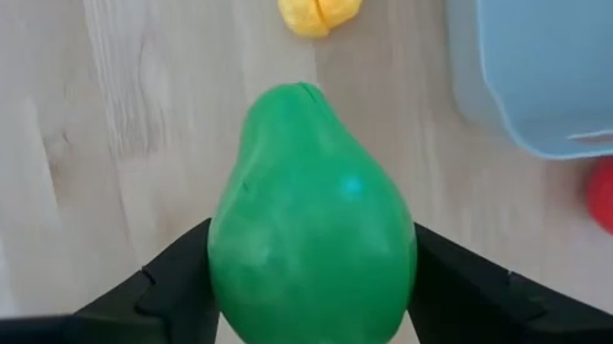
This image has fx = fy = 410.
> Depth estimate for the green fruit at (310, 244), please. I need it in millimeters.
75 mm
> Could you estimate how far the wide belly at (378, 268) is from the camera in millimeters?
77 mm
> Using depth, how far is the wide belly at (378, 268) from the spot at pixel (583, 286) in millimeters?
277 mm
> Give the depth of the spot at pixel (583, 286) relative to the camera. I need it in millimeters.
284 mm
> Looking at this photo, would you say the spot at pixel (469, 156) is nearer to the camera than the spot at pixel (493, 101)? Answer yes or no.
No
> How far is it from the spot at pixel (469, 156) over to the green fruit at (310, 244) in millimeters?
219 mm
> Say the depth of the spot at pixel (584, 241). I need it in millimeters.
278 mm
